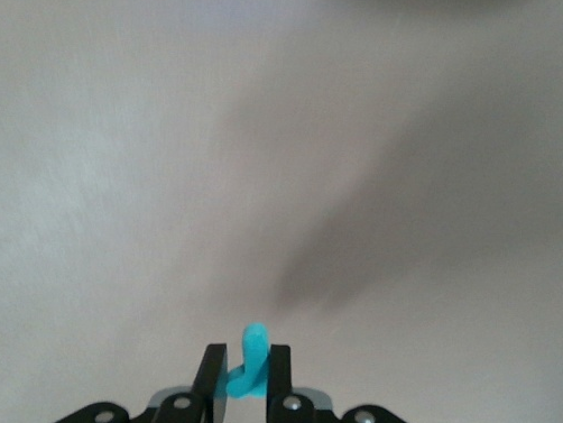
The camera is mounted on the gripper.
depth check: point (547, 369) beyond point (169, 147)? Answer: Yes.
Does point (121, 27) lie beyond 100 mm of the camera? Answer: Yes.
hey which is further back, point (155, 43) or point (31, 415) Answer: As for point (155, 43) and point (31, 415), the farther away is point (31, 415).
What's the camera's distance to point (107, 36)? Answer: The camera is separated from point (107, 36) by 179 mm.
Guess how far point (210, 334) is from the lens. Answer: Measured from the camera, point (210, 334) is 208 mm away.
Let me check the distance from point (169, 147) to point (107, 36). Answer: The distance of point (169, 147) from point (107, 36) is about 52 mm.
